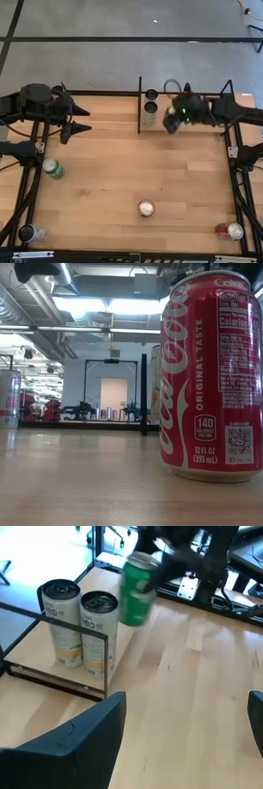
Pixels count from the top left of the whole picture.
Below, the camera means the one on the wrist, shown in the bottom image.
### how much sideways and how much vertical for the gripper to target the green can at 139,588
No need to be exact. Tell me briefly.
5 centimetres to the left and 3 centimetres up.

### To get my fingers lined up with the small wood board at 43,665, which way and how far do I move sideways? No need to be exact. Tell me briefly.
Approximately 23 centimetres to the left.

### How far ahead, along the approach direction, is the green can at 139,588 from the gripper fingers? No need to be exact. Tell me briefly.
Close to 31 centimetres.

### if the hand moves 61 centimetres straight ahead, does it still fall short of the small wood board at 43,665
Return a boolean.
False

